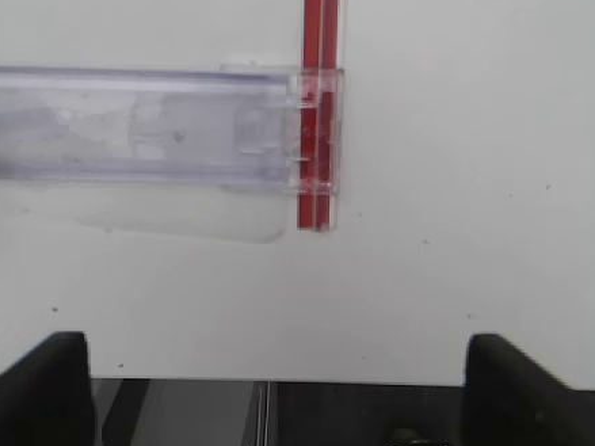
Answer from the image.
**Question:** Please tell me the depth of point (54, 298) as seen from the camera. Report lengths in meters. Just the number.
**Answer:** 0.22

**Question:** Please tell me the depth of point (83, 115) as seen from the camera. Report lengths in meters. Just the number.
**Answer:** 0.20

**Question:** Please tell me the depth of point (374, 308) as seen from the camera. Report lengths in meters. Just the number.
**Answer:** 0.22

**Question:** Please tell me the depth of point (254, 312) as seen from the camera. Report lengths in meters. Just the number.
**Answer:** 0.22

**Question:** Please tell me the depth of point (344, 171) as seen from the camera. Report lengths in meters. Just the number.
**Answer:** 0.21

